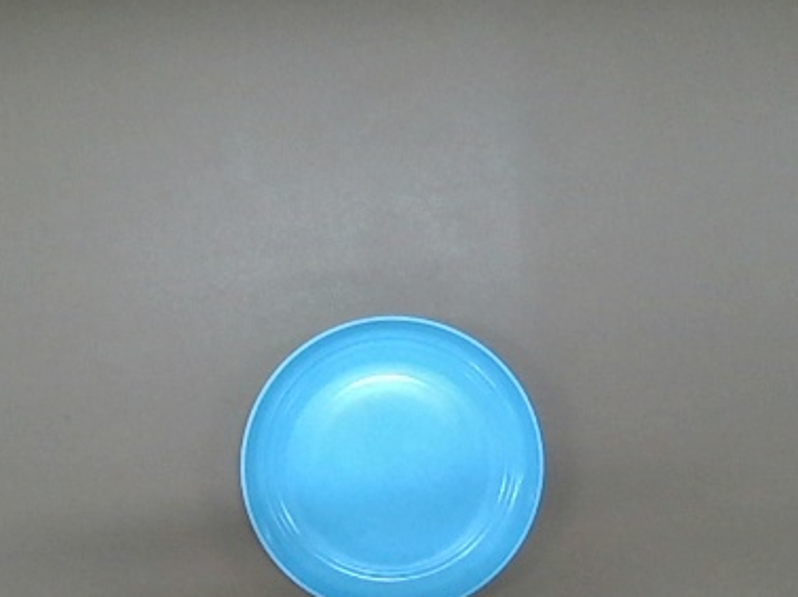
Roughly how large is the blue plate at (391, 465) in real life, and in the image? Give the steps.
True span ≈ 19.8 cm
Edges: (285, 573), (499, 358)
Span in the image = √((499 − 285)² + (573 − 358)²) = 303 px
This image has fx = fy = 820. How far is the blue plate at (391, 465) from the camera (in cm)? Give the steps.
Distance = focal length × true span ÷ span in the image = 820 × 19.8 ÷ 303 = 53.6 cm
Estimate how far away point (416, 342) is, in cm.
54.0
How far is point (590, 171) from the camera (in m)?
0.55
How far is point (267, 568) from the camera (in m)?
0.56
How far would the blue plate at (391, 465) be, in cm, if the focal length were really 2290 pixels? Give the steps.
Distance = focal length × true span ÷ span in the image = 2290 × 19.8 ÷ 303 = 149.6 cm
